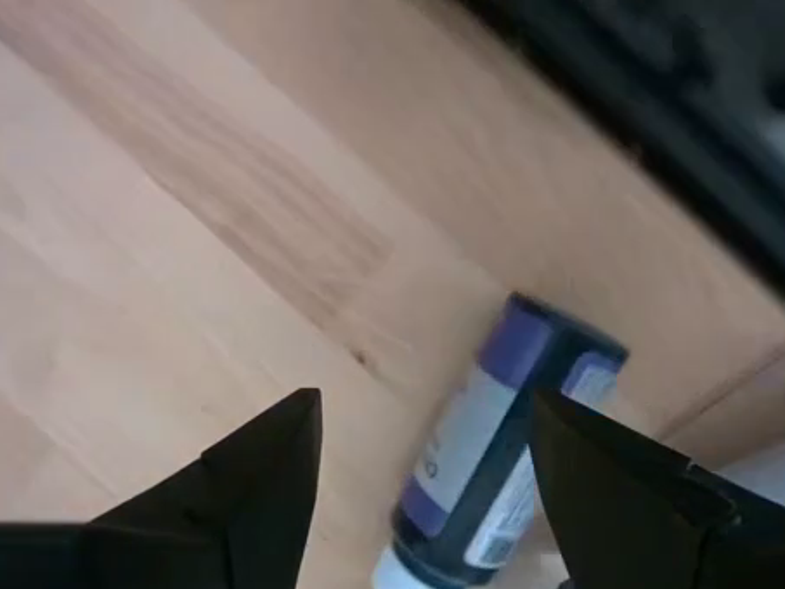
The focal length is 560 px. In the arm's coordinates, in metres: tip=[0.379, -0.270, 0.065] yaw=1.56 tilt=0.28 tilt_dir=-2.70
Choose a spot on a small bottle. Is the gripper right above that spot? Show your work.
Small bottle: pixel (461, 518)
Going straight down, the gripper lands at: (433, 356)
Offset right in the image ≈ 0.008 m
Offset up in the image ≈ -0.040 m
Image right, in the arm's axes = (cos(yaw), sin(yaw)) = (cos(1.56), sin(1.56)) = (0.011, 1.000)
Image up, in the arm's axes = (-sin(yaw), cos(yaw)) = (-1.000, 0.011)
Move = offset right · image right + offset up · image up = 0.008 · (0.011, 1.000) + (-0.040) · (-1.000, 0.011) = (0.040, 0.008) m
Target = tip + move = (0.379, -0.270) + (0.040, 0.008) = (0.419, -0.262) m
Distance to move = √(0.040² + 0.008²) = 0.041 m
Lined up (within 0.02 m)? 0.041 ≥ 0.02, so no
